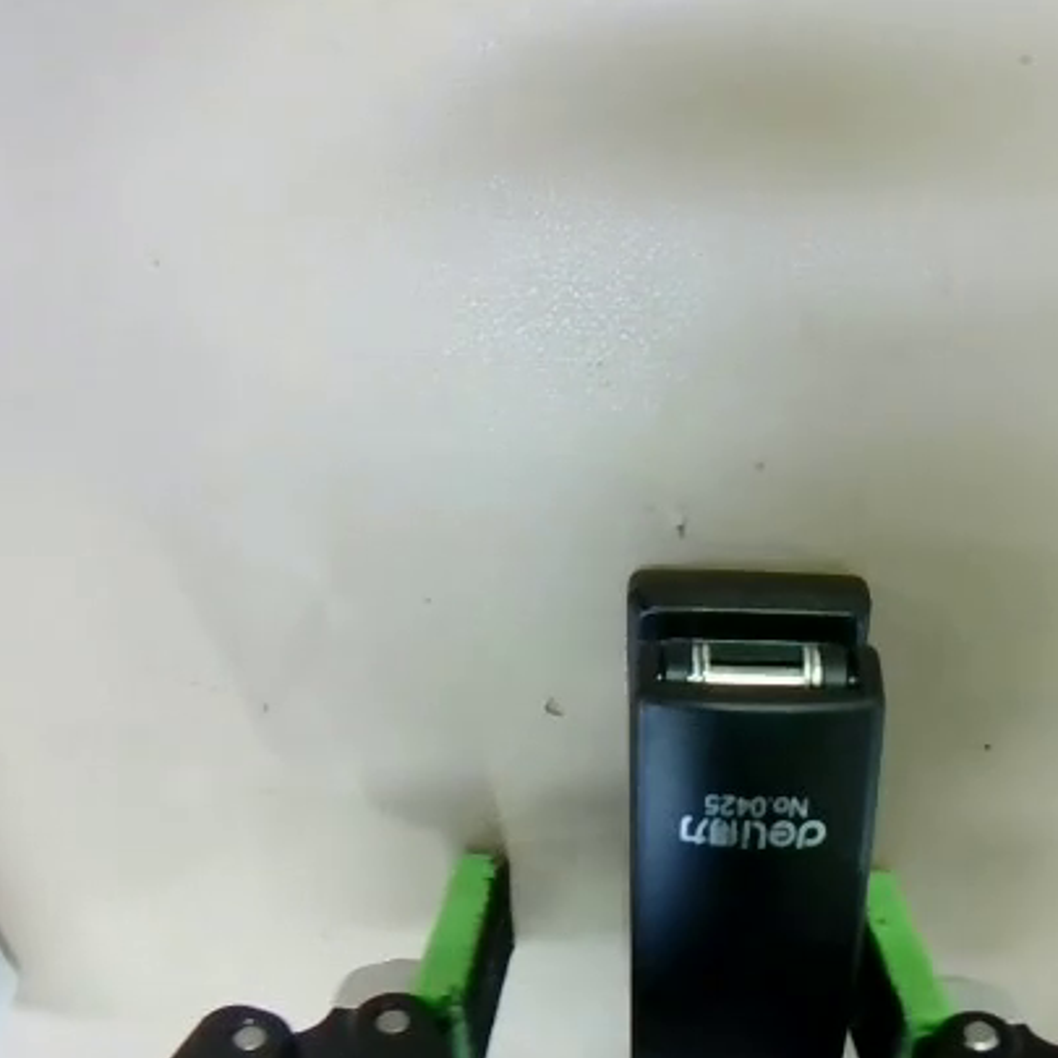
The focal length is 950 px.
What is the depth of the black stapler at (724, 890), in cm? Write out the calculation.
Actual span ≈ 2.8 cm
Edge pixels: (631, 891), (869, 889)
Apparent span = √((869 − 631)² + (891 − 889)²) = 238 px
Depth = focal length × actual span / apparent span = 950 × 2.8 / 238 = 11.2 cm
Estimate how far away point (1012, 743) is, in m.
0.118
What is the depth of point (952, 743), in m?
0.120
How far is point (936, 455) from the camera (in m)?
0.103
